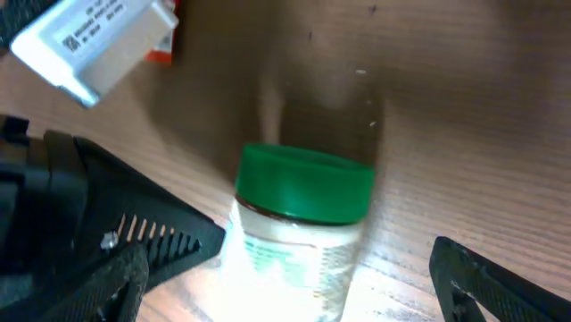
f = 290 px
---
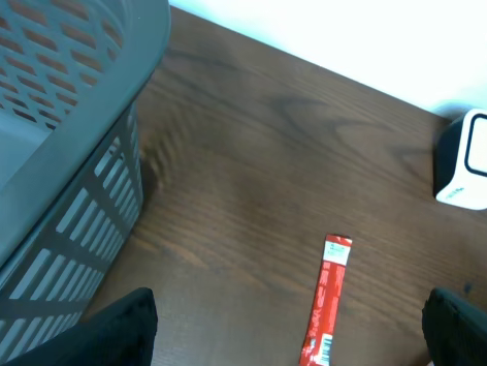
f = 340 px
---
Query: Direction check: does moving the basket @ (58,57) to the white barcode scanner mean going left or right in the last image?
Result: right
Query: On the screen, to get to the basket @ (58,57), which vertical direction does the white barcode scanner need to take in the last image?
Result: up
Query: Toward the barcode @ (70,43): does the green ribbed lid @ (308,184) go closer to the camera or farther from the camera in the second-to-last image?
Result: closer
